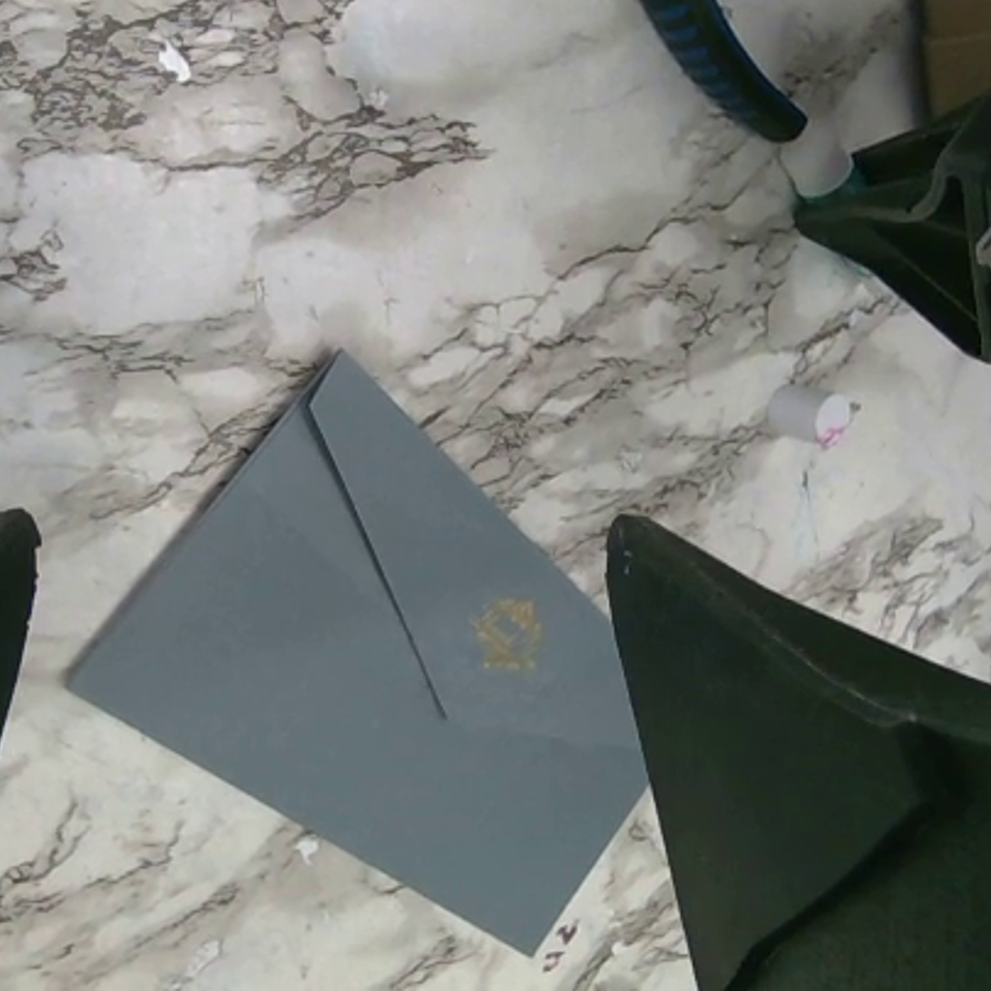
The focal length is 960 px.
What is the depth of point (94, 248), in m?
0.222
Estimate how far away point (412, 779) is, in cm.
30.1
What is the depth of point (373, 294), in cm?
26.1
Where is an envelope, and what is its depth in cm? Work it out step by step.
Pixel: (351, 642)
Endpoints: (295, 819), (519, 531)
Size in pixels = sqrt((519 - 295)^2 + (819 - 531)^2) = 365 px
True size: about 10.9 cm
Distance = focal length * true size / size in pixels = 960 * 10.9 / 365 = 28.7 cm
